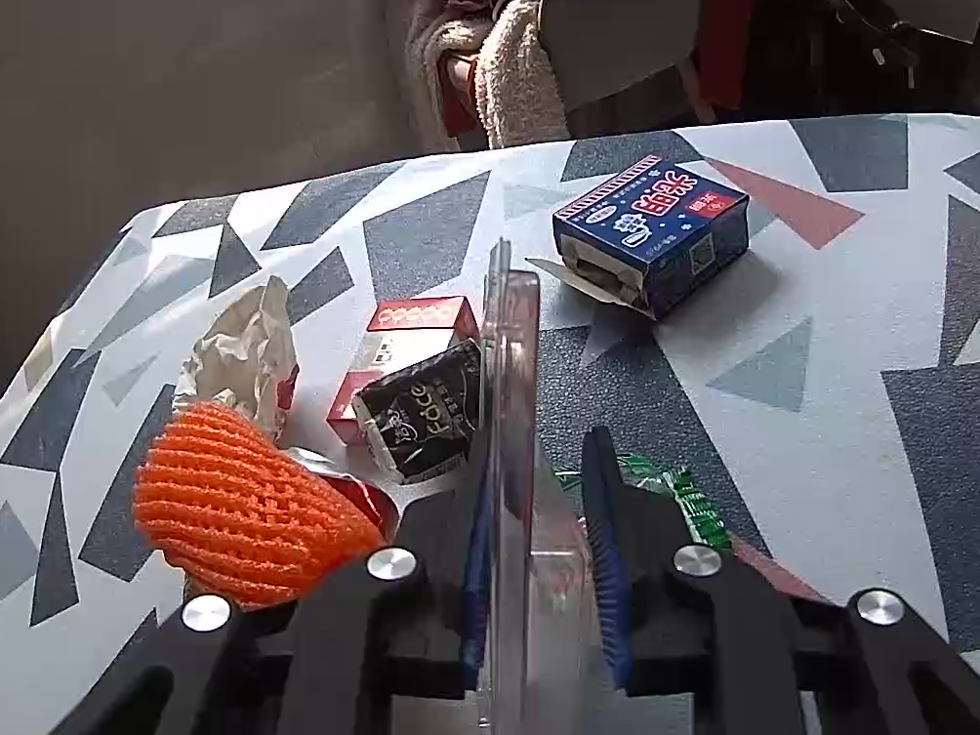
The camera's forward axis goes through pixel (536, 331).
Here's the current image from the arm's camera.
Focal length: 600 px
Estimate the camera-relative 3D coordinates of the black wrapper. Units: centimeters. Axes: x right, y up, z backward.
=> (-5.0, -5.0, -26.3)
